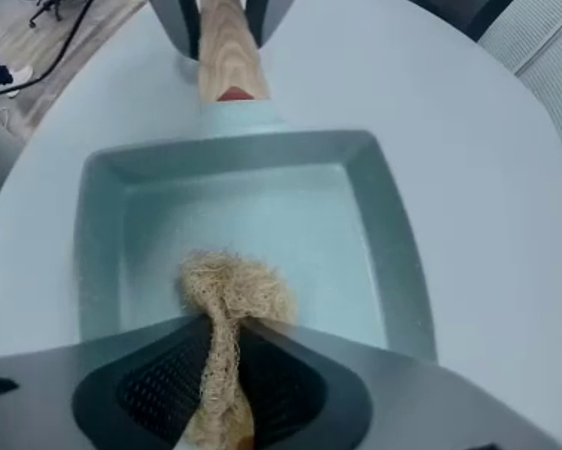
Where in the image can you see the straw-coloured scrubber? If it isn't there, say absent.
Answer: x=233, y=291
